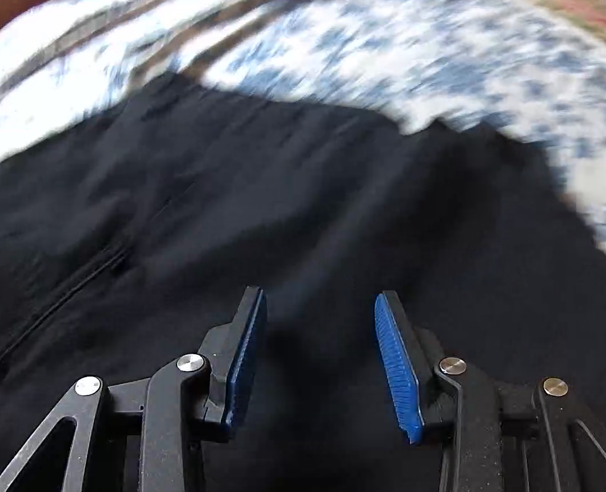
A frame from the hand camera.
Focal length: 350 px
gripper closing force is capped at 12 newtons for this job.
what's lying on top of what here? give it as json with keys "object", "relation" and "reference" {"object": "black garment", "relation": "on", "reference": "blue and white patterned fabric"}
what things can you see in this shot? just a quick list dark cloth, blue and white patterned fabric, gripper jaws
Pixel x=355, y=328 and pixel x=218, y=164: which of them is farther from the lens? Pixel x=218, y=164
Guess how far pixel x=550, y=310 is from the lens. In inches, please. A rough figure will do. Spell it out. Five inches
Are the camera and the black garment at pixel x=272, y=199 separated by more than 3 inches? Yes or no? Yes
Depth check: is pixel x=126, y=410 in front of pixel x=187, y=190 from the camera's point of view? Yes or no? Yes
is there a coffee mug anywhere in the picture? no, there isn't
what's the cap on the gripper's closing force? the closing force is capped at 12 newtons.
